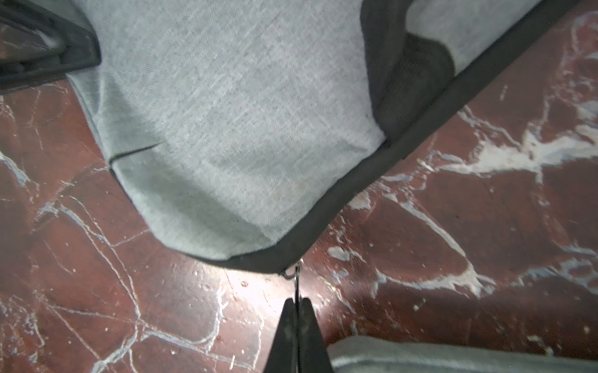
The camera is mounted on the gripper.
- Do you think the spot at pixel (64,136) or the spot at pixel (444,169) is closer to the camera?
- The spot at pixel (444,169) is nearer the lens.
- checking depth order, the spot at pixel (457,150) or the spot at pixel (57,159) nearer the camera?
- It's the spot at pixel (457,150).
- Identify the one closer to the camera: the spot at pixel (73,349) or the spot at pixel (376,316).
- The spot at pixel (376,316), by the look of it.
- Let me know the depth of the spot at pixel (79,318).
- It's about 0.156 metres away.
- Find the distance between the spot at pixel (376,316) and the spot at pixel (73,349).
- Approximately 0.213 metres.
- Measure the spot at pixel (457,150) to the spot at pixel (79,318), straight line.
- 0.270 metres
